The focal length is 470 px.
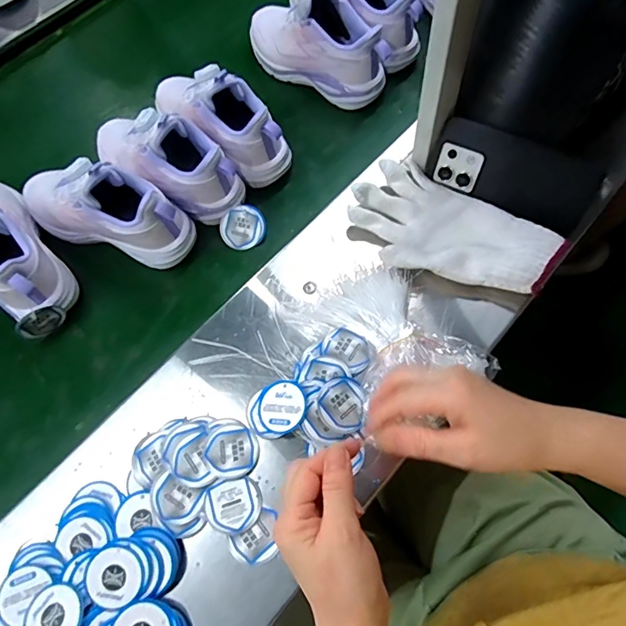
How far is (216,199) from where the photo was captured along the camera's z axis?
53.1 centimetres

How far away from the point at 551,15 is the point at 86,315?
1.806 feet

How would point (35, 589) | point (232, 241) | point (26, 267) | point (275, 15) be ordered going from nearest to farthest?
point (35, 589)
point (26, 267)
point (232, 241)
point (275, 15)

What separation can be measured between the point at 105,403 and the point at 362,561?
32.4 cm

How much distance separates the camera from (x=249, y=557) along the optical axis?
39.0 centimetres

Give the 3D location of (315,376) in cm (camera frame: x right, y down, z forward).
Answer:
(0.3, 6.0, 44.2)

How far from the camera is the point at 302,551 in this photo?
11.28 inches

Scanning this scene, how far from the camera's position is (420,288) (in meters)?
0.492

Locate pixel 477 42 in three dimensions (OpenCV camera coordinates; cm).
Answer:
(16.5, -27.1, 46.9)

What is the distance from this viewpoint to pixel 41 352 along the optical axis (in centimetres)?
51.6

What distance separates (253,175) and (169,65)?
278 millimetres

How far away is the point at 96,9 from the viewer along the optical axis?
29.45 inches

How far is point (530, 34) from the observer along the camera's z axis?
0.423 m

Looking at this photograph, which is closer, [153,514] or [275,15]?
[153,514]

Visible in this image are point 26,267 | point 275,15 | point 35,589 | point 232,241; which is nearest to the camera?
point 35,589

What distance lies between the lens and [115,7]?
2.429 ft

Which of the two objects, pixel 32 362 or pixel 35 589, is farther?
pixel 32 362

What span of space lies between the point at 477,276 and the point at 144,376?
357mm

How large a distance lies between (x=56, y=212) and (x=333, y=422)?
380mm

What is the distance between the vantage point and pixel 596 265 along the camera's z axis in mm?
1070

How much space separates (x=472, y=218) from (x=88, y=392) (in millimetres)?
440

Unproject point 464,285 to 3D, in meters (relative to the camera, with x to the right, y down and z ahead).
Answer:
(0.154, -0.028, 0.477)

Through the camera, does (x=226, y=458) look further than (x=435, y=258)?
No
